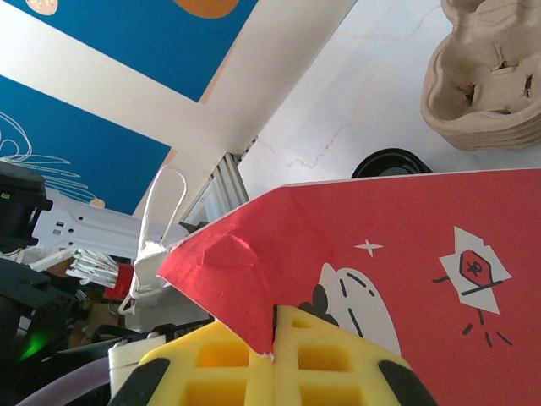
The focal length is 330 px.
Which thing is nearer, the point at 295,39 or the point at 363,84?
the point at 363,84

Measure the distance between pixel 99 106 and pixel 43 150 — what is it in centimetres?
15.6

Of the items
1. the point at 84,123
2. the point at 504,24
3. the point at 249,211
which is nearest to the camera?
the point at 249,211

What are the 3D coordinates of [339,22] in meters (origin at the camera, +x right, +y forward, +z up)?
(0.135, 0.631, 0.346)

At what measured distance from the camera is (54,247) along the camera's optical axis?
398mm

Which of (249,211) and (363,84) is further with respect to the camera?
(363,84)

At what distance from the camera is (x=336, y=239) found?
0.141 metres

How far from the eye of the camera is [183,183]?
0.795 meters

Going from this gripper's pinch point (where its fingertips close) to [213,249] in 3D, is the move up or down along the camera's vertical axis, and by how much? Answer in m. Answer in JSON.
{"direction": "up", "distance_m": 0.021}

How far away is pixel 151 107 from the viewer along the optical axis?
69.5 cm

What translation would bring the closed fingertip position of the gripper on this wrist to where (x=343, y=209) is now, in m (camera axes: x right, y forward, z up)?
(0.032, 0.056, 0.031)

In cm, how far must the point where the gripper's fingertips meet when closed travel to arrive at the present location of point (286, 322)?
1.5

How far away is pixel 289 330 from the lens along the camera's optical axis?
75mm

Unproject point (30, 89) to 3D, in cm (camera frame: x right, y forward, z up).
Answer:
(-44.2, 60.8, 21.0)

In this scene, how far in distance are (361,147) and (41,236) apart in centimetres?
42.8

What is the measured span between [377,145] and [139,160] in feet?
1.785

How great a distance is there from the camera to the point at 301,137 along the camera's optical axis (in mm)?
602

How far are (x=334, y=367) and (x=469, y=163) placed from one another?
353 millimetres

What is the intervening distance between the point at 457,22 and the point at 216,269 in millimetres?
348

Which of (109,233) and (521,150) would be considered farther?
(109,233)

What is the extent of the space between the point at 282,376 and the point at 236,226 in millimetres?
50

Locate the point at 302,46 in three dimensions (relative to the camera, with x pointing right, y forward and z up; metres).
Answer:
(0.072, 0.709, 0.336)

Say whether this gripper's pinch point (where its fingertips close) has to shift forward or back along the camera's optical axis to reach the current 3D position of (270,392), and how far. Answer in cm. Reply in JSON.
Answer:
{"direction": "back", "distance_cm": 3.8}

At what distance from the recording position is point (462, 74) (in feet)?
1.040

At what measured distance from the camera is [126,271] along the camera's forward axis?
830 millimetres

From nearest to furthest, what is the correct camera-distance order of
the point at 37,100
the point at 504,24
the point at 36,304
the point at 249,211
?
1. the point at 249,211
2. the point at 36,304
3. the point at 504,24
4. the point at 37,100

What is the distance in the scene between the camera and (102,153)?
2.393 ft
